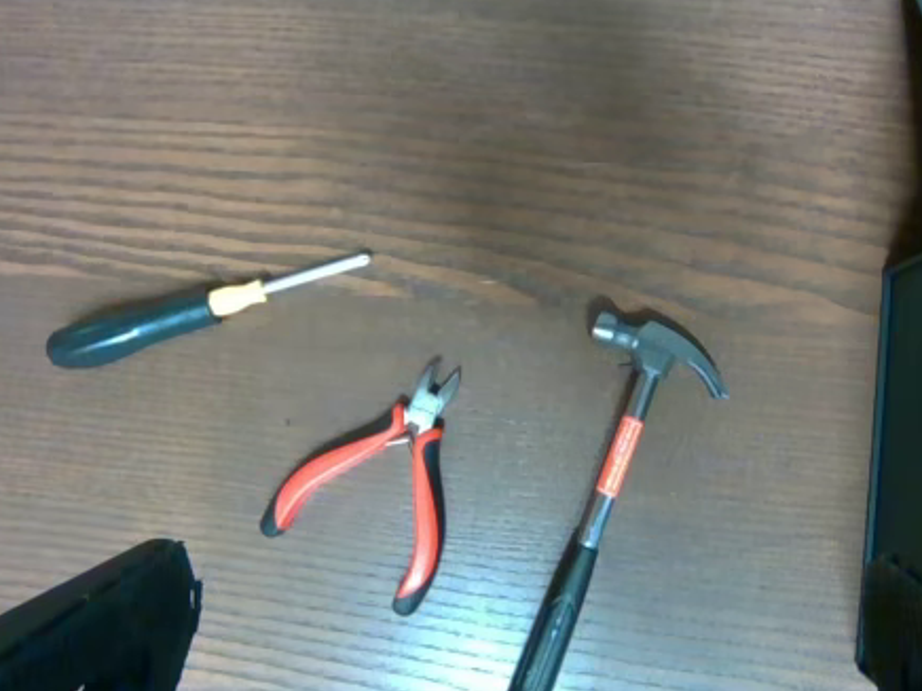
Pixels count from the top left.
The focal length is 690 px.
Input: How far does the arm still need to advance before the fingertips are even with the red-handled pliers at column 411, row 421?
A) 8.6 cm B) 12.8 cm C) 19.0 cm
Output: C
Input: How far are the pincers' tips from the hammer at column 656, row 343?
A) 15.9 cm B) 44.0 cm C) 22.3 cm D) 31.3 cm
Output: C
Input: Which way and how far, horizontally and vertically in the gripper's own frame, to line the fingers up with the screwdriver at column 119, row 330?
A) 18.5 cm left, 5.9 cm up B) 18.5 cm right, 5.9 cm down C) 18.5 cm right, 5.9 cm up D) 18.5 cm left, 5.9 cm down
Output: D
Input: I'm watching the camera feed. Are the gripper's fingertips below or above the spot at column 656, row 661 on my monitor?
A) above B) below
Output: A
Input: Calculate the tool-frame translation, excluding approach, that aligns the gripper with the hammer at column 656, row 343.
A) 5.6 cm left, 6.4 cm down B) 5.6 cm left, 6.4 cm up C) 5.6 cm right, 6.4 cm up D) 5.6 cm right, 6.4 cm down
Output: D
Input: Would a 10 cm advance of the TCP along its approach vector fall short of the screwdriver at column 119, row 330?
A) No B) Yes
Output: B
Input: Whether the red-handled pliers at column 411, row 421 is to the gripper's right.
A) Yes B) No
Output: B
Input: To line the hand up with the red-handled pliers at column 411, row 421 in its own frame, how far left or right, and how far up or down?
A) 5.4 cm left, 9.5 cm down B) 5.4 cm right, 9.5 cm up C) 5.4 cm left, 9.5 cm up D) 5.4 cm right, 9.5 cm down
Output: A
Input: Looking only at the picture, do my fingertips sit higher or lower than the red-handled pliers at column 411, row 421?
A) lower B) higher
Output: A
